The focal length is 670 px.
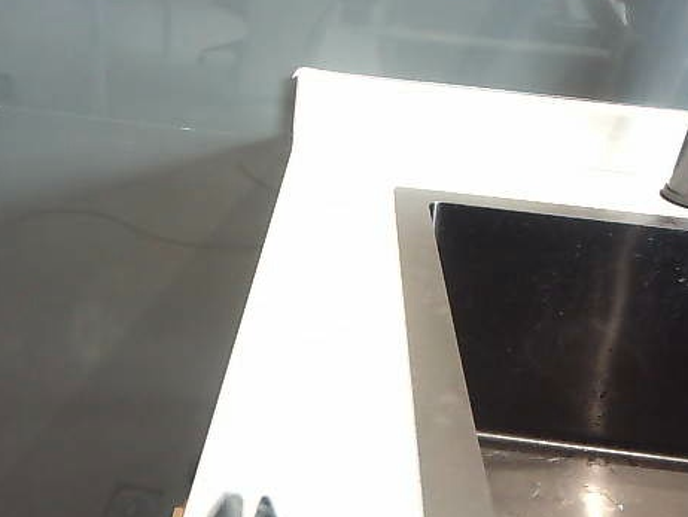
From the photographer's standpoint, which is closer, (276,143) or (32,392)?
(276,143)

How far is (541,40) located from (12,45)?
1.525ft

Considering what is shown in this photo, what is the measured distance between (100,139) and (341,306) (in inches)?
15.33

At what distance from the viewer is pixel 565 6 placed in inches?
22.65

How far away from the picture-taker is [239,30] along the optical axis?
59.0 cm

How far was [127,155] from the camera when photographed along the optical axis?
25.07 inches

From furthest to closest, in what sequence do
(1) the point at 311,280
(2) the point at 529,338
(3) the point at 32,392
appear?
(3) the point at 32,392, (2) the point at 529,338, (1) the point at 311,280

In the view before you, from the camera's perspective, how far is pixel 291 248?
0.405m

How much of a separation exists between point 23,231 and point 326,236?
39.8 cm

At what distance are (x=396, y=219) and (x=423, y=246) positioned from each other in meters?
0.043

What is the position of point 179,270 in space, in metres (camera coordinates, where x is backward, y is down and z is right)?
(-0.686, 0.012, -0.169)

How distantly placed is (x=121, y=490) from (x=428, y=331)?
2.061ft

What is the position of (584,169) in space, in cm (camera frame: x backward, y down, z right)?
(-62.1, -8.1, 21.7)

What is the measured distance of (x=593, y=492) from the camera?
1.809 feet

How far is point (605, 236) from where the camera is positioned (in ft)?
1.652

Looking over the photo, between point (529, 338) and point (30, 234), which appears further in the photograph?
point (30, 234)

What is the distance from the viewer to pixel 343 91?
1.987 ft

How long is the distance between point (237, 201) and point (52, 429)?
1.191 ft

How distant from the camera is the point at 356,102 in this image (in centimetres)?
60.9

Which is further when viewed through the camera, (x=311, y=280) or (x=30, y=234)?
(x=30, y=234)

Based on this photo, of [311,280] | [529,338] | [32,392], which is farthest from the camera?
[32,392]

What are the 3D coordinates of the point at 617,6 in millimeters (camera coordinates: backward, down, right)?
(-574, -210, 227)

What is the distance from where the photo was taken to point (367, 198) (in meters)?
0.497
